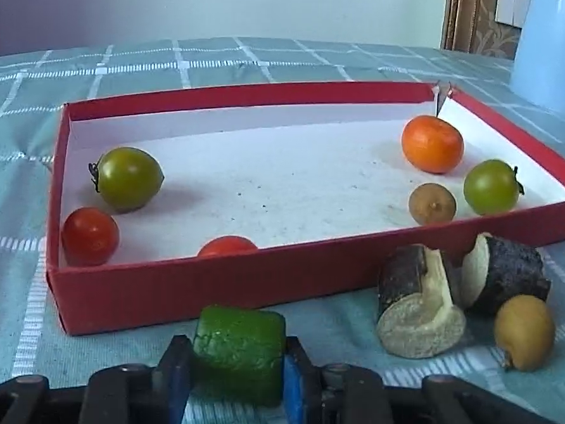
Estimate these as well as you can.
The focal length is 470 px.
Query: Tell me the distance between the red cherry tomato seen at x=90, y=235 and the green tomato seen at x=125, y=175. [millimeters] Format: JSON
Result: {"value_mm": 48}
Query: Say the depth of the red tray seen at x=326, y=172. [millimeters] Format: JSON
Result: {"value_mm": 294}
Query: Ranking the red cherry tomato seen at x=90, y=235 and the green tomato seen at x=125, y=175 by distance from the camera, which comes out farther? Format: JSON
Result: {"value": "green tomato"}
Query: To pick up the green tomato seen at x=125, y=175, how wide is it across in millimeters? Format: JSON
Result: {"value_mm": 33}
